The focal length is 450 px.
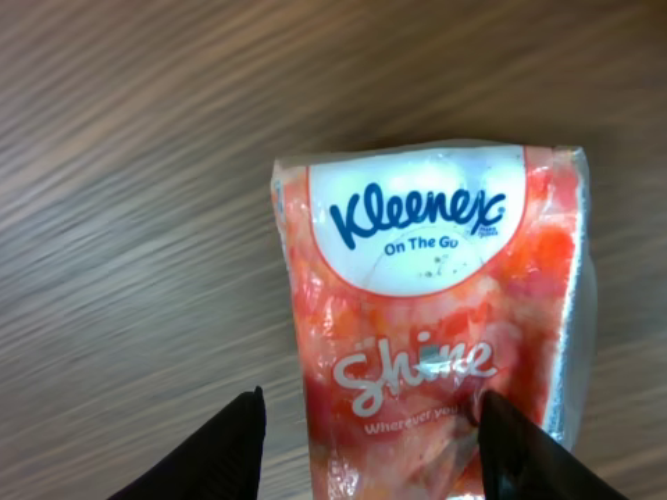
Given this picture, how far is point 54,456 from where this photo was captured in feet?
0.436

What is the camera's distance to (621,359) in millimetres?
98

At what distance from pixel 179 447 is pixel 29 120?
92 mm

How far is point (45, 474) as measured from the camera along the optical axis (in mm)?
135

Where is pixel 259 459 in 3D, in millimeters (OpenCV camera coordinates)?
(-15, 43, 94)

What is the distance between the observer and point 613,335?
0.098 metres

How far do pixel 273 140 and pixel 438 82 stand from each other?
0.039m

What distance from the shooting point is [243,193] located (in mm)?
108

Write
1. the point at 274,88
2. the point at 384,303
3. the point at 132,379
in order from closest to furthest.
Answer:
the point at 384,303 < the point at 274,88 < the point at 132,379

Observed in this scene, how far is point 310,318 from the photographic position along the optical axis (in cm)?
8.2

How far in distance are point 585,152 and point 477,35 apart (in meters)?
0.034

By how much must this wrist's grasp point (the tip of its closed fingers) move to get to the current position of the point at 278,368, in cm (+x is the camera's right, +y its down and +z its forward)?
(-2.1, -0.5, 2.0)

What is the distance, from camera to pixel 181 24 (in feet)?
0.341

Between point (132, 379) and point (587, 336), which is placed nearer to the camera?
point (587, 336)

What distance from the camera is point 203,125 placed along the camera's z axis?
0.351 feet

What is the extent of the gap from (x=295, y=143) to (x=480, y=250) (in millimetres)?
50

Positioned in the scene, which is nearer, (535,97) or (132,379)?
(535,97)

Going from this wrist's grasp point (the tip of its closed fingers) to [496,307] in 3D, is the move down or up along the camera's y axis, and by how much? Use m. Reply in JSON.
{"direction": "up", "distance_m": 0.024}

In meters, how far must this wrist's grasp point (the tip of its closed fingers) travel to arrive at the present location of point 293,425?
0.031

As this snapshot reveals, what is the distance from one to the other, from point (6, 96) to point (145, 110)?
36 millimetres

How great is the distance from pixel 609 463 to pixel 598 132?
79 mm

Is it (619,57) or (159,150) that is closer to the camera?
(619,57)

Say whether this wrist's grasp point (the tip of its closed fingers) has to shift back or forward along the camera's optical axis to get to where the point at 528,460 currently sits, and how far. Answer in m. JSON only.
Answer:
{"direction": "back", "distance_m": 0.030}

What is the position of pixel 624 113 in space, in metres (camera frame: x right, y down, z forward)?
(0.061, -0.029, 0.089)

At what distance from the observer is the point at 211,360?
0.387ft

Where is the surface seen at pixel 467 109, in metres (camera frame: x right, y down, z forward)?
(0.029, -0.031, 0.095)

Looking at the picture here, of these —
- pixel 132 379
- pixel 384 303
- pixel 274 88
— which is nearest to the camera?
pixel 384 303
